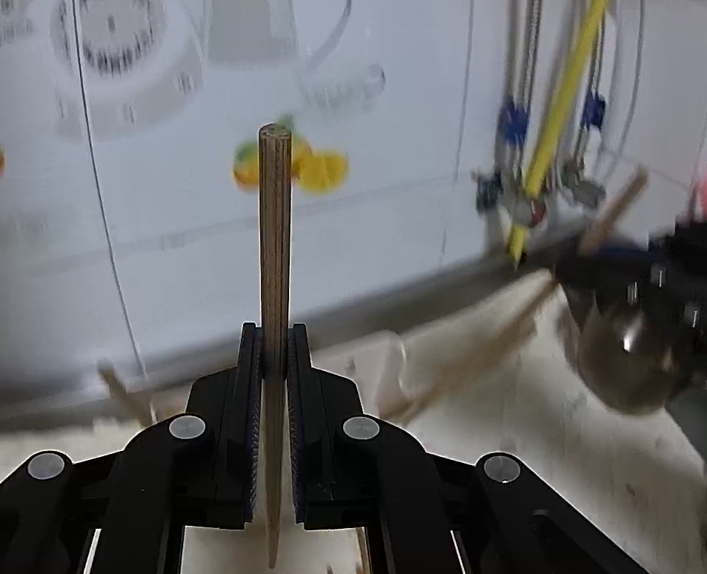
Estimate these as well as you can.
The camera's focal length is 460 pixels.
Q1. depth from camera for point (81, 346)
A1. 32.4 cm

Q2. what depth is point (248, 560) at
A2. 33.3 cm

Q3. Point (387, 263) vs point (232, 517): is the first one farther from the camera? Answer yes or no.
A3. yes

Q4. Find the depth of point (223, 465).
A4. 7.6 cm

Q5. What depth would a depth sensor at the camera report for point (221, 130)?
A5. 29.4 cm

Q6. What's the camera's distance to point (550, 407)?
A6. 49.6 cm

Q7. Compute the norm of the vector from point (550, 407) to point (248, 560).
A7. 36.4 cm

